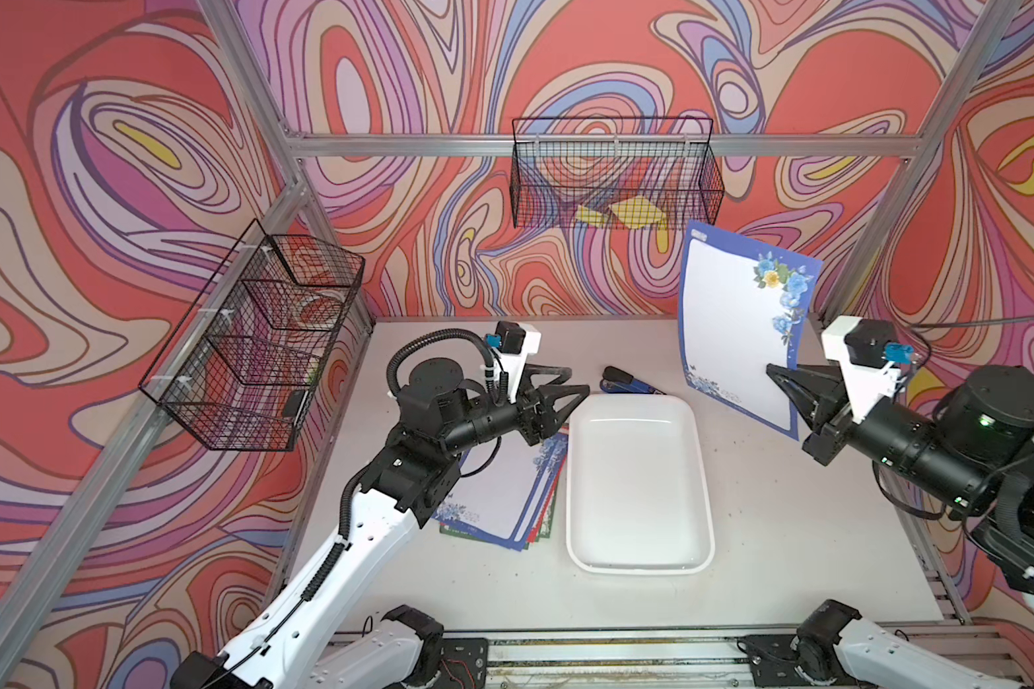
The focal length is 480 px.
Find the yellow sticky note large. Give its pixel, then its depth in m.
(636, 212), 0.925 m
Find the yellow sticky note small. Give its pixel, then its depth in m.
(596, 220), 0.851 m
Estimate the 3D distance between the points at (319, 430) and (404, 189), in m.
0.55
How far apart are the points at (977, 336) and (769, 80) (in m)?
0.56
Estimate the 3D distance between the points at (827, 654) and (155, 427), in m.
0.92
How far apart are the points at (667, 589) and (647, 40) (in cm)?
92.8
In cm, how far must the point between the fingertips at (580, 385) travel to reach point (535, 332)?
11.6
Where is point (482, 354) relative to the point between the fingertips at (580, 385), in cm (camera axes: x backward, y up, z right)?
10.7, 3.9, -11.0
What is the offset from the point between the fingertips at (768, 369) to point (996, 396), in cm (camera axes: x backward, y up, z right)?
17.7, -1.8, 9.3
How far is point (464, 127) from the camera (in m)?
0.91
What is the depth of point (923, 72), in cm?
83.8
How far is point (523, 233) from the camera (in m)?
1.09
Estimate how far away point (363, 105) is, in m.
0.87
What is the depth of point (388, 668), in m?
0.58
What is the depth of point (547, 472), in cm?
95.3
